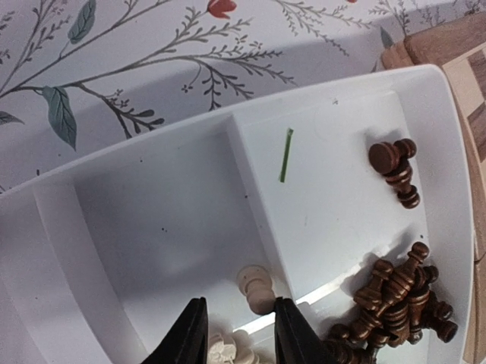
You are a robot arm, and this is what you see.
Query: Say whether the arm needs to shift left or right to align with the white tray at [152, 212]. Use a full sentence.
Result: Relative to the gripper, the white tray at [152, 212] is on the left.
Query: Is the white tray at [152, 212] still farther away than 2 centimeters along the line the tool tip is pointing?
Result: yes
Query: I'm the arm. In my wrist camera, how far is the white tray at [152, 212] above or below where I'm pointing? Give it in centimeters. Use a full sentence.
Result: The up/down offset of the white tray at [152, 212] from the tool axis, in the tool frame, is 2.5 centimeters up.
